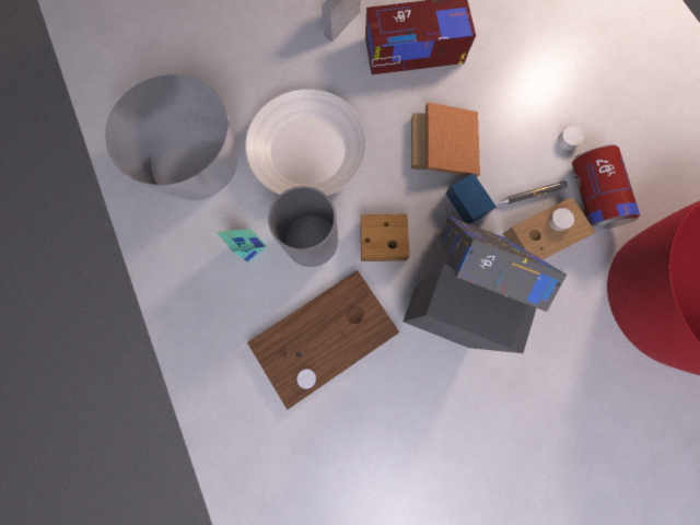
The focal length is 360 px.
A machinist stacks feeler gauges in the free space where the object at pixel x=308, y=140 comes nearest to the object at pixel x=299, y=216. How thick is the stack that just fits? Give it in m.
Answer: 0.016 m
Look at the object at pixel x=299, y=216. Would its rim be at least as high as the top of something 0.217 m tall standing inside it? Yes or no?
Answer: no
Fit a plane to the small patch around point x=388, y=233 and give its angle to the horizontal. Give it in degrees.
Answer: 0 deg
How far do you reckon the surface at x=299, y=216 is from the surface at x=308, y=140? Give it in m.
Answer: 0.144 m
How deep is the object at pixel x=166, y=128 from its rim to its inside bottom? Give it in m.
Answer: 0.094 m
